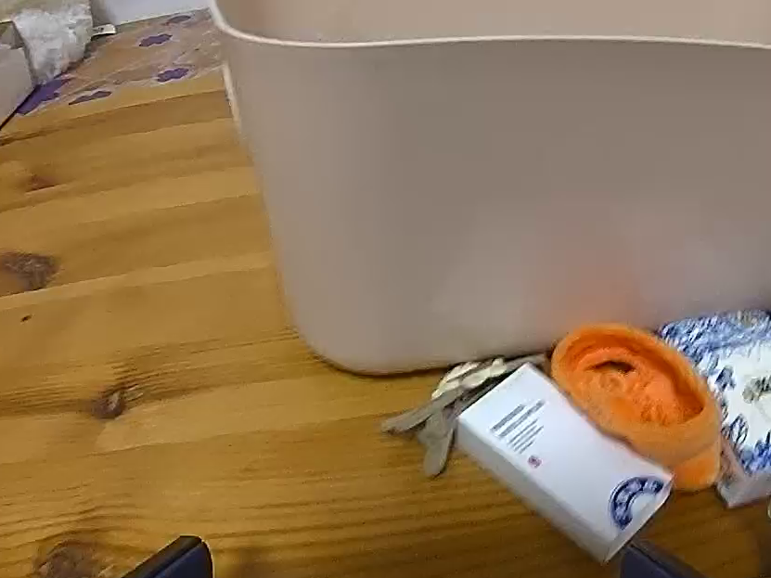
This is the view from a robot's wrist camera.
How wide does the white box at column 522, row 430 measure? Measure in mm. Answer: Just about 29 mm.
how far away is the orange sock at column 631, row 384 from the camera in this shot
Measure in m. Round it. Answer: Roughly 0.21 m from the viewpoint.
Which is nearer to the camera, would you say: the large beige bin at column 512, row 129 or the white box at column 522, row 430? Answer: Should be the large beige bin.
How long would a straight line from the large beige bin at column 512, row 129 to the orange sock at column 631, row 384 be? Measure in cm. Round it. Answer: I'd say 9 cm.
